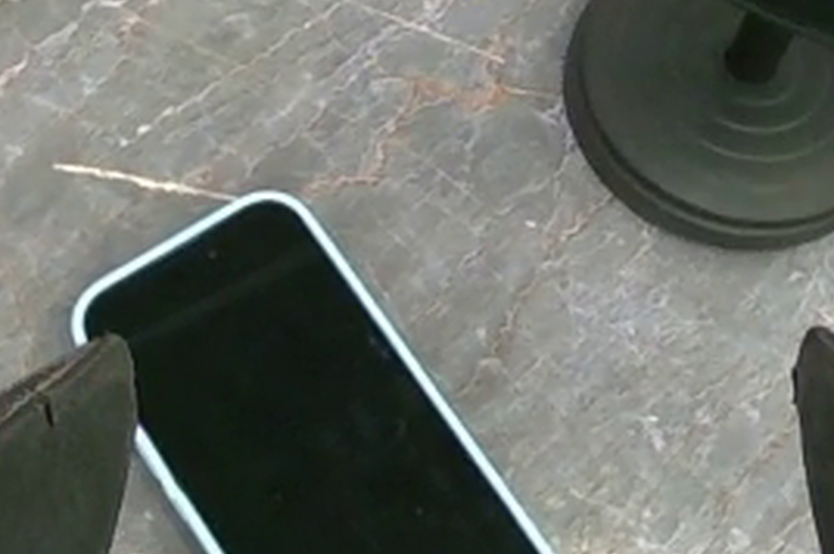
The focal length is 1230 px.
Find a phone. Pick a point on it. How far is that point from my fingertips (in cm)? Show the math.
Where the fingertips would meet: at (464, 363), depth ≈ 14.9 cm
Phone: at (325, 474), depth ≈ 33.0 cm
Ahead = object depth − fingertip depth = 33.0 − 14.9 = 18.1 cm
Right of the fingertips ≈ -4.0 cm
Down from the fingertips ≈ 5.3 cm
Straight-line distance = √(ahead² + right² + down²) = √(18.1² + (-4.0)² + 5.3²) = 19.3 cm
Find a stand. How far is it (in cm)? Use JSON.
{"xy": [742, 110], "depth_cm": 38.7}
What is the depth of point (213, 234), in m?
0.35
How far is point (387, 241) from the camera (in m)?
0.37
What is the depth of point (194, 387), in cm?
33.2
